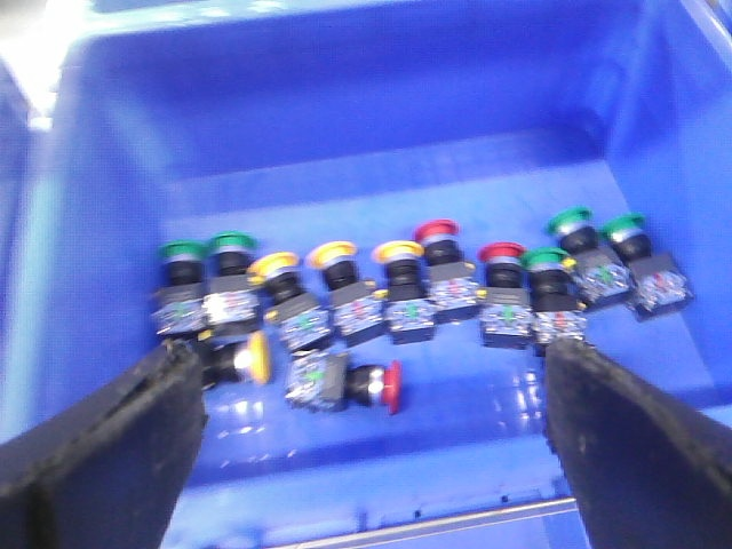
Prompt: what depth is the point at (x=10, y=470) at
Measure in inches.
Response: 2.6 in.

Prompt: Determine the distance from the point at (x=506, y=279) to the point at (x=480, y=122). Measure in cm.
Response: 16.0 cm.

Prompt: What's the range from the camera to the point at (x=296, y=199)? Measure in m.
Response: 0.497 m.

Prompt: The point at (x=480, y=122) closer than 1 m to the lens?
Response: Yes.

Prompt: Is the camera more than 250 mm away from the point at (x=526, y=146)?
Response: Yes.

